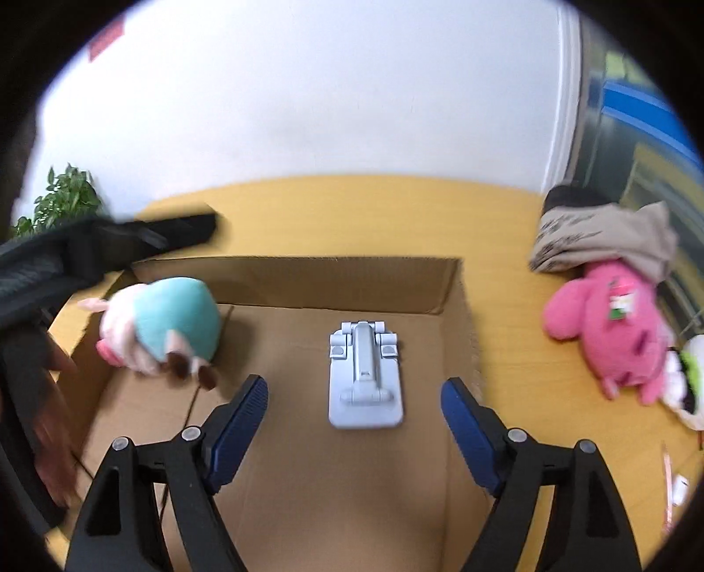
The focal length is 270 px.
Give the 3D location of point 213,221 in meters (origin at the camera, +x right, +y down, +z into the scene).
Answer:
(-0.058, -0.034, 0.097)

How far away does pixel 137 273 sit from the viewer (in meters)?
0.31

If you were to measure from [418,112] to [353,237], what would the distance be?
416 mm

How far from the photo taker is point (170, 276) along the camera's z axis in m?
0.31

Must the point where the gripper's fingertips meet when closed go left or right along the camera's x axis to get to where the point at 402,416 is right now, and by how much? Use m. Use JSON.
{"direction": "right", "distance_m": 0.042}

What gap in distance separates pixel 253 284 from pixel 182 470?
0.27 meters

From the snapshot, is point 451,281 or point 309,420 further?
point 451,281

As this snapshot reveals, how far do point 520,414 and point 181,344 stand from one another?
334 millimetres

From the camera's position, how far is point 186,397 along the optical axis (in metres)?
0.24

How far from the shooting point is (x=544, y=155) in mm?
554

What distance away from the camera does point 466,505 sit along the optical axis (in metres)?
0.14

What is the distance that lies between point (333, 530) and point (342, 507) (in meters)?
0.02

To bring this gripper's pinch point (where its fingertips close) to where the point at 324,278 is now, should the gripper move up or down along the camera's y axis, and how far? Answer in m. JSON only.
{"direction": "up", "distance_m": 0.064}

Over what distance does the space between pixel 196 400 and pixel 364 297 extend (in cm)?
22.3

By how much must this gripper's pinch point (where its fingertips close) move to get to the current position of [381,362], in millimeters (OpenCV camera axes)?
(26, 19, 124)

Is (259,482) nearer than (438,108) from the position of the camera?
Yes

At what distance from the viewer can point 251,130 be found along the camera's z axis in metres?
0.60

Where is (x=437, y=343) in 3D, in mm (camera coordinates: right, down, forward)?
(94, 44, 288)

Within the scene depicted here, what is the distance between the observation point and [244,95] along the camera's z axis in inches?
20.40

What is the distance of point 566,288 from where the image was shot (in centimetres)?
29.8

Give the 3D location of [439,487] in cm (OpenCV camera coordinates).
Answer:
(7.3, 15.7, 18.3)

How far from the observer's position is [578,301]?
0.27 metres

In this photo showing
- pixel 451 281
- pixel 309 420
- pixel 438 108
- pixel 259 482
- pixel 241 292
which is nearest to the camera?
pixel 259 482

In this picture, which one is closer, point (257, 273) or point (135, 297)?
point (135, 297)

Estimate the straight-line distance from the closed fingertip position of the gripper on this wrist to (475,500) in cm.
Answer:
12.4

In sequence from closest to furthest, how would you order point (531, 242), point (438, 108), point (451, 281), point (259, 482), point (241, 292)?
point (259, 482)
point (451, 281)
point (241, 292)
point (531, 242)
point (438, 108)

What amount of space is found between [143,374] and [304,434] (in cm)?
22.9
